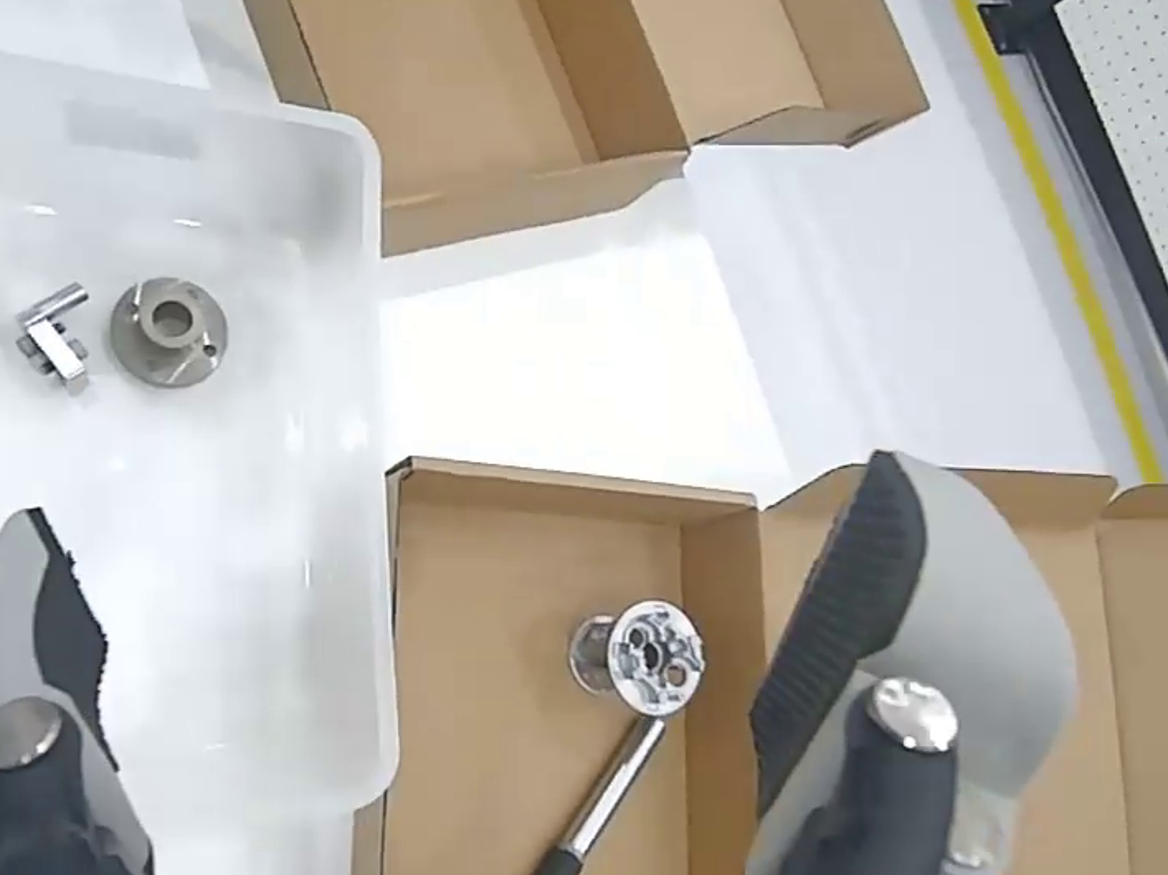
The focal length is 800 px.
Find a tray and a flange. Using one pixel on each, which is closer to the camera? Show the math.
Tray: at (111, 104), depth ≈ 33.7 cm
Flange: at (166, 335), depth ≈ 39.1 cm
Depths: 33.7 < 39.1
Answer: tray
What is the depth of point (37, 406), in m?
0.37
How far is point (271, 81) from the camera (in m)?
0.44
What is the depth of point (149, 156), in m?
0.38
